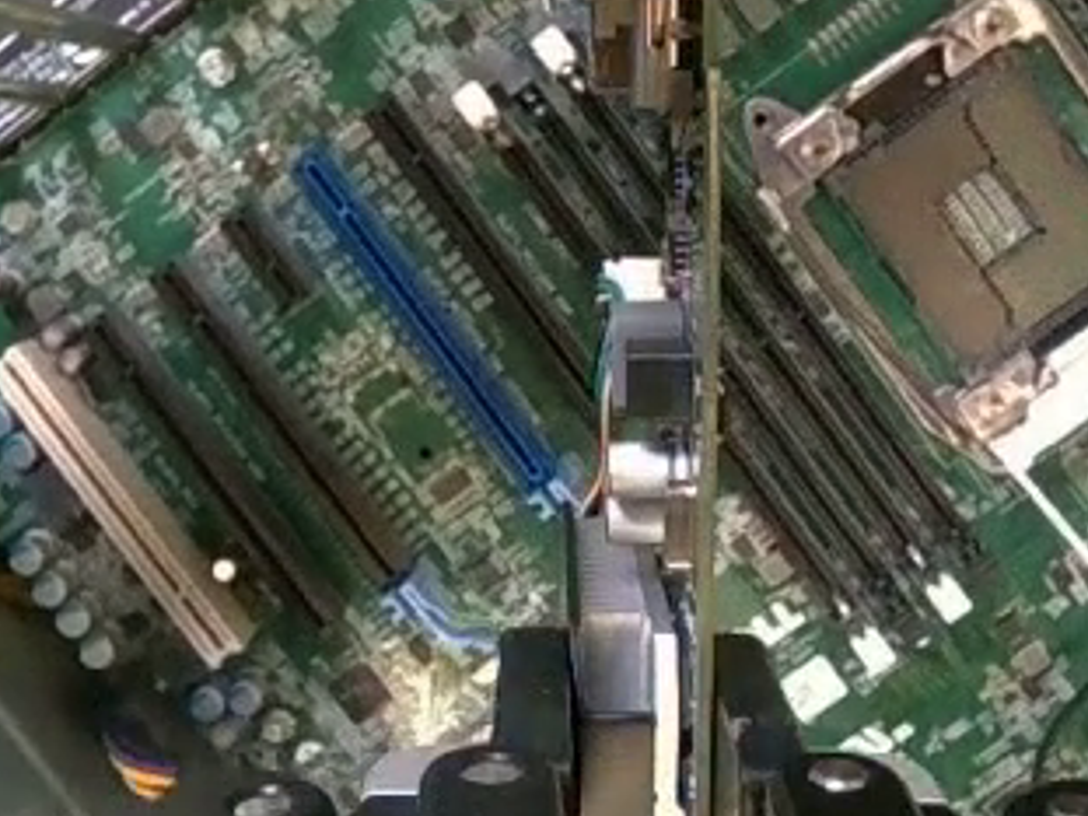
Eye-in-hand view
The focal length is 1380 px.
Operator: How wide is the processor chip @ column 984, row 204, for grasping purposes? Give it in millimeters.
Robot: 48 mm.
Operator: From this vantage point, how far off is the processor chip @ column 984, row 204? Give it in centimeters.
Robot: 30.6 cm.
